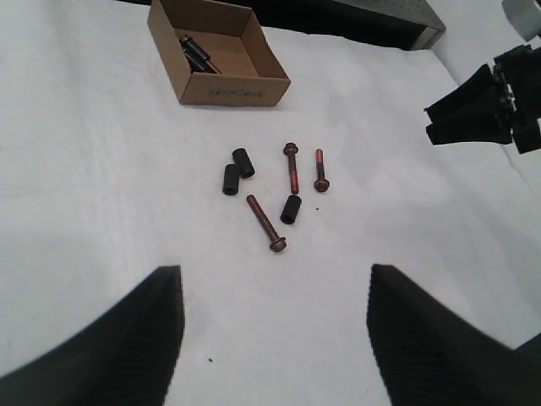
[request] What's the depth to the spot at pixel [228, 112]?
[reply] Approx. 55.5 centimeters
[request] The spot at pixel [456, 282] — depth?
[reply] Approx. 56.9 centimeters
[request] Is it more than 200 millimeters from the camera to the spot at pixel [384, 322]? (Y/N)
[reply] N
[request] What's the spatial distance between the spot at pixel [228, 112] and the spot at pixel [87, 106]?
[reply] Approx. 17.3 centimeters
